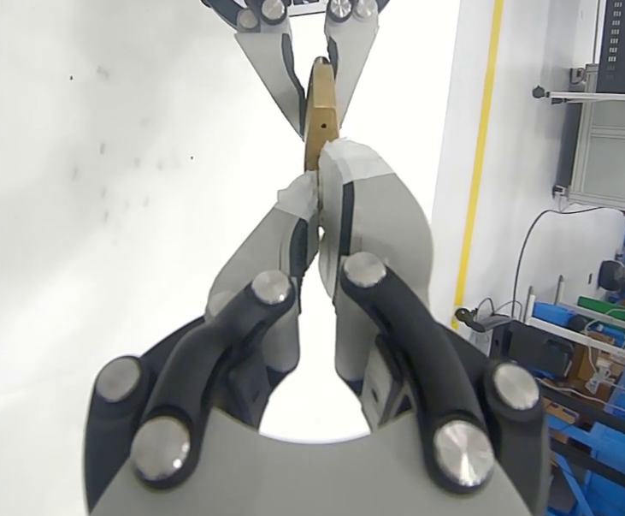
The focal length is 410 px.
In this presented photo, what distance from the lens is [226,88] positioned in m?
0.30

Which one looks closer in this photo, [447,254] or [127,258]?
[127,258]

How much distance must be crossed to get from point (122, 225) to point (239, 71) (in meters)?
0.15

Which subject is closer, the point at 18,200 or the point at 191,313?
the point at 18,200

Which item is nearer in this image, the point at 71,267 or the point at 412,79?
the point at 71,267

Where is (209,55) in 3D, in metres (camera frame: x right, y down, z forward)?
(-0.078, -0.153, 0.287)

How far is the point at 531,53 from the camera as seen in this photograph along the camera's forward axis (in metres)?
2.19

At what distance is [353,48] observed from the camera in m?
0.14

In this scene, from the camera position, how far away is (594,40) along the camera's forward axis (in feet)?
9.25

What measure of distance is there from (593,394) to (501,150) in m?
1.49

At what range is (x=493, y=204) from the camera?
2260 mm

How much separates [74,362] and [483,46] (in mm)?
2138

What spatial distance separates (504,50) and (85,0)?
89.67 inches

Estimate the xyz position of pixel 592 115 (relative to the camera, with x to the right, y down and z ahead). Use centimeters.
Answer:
(183.6, -90.3, 254.6)

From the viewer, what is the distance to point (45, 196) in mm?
249

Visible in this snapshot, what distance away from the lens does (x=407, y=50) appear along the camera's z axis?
0.43m

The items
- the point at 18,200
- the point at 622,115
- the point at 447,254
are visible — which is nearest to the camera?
the point at 18,200

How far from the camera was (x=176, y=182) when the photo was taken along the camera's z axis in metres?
0.30

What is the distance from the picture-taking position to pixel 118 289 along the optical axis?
0.30 metres

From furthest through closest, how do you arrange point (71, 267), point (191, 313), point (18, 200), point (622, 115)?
point (622, 115)
point (191, 313)
point (71, 267)
point (18, 200)

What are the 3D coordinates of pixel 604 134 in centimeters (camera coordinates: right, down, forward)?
(188.4, -77.0, 252.8)

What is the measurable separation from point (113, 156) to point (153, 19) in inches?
3.93

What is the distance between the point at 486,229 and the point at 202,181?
7.253ft
